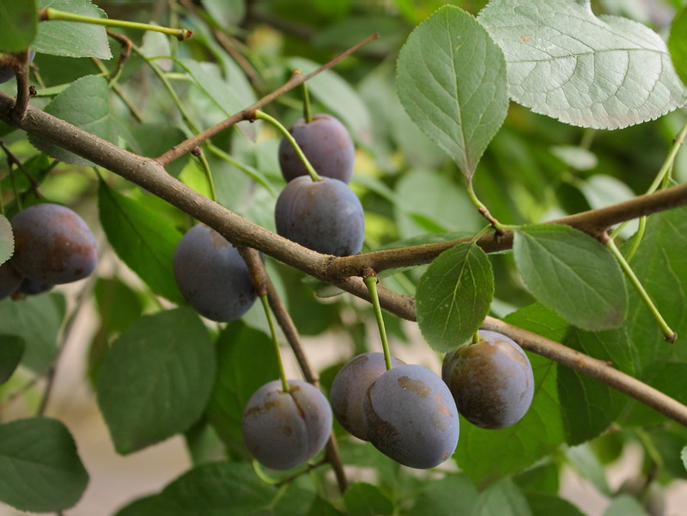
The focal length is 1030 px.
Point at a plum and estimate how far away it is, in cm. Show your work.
Location: (411, 416)
Endpoints: (385, 372), (439, 463)
Size in pixels = sqrt((439 - 385)^2 + (463 - 372)^2) = 106 px
Physical size: about 3.2 cm
Depth = focal length * physical size / size in pixels = 1030 * 3.2 / 106 = 31.1 cm
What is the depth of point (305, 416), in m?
0.373
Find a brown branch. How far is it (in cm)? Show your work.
Location: (258, 105)
Endpoints: (158, 162), (378, 34)
Size in pixels = sqrt((378 - 158)^2 + (162 - 34)^2) = 255 px
Physical size: about 9.1 cm
Depth = focal length * physical size / size in pixels = 1030 * 9.1 / 255 = 36.8 cm
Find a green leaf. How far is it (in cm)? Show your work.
Location: (454, 83)
Endpoints: (439, 9), (471, 176)
Size in pixels = sqrt((471 - 439)^2 + (176 - 9)^2) = 170 px
Physical size: about 5.7 cm
Depth = focal length * physical size / size in pixels = 1030 * 5.7 / 170 = 34.5 cm
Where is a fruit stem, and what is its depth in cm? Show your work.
Location: (109, 22)
Endpoints: (39, 12), (191, 34)
Size in pixels = sqrt((191 - 39)^2 + (34 - 12)^2) = 154 px
Physical size: about 4.5 cm
Depth = focal length * physical size / size in pixels = 1030 * 4.5 / 154 = 30.1 cm
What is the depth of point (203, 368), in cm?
47.9
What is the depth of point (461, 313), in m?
0.324
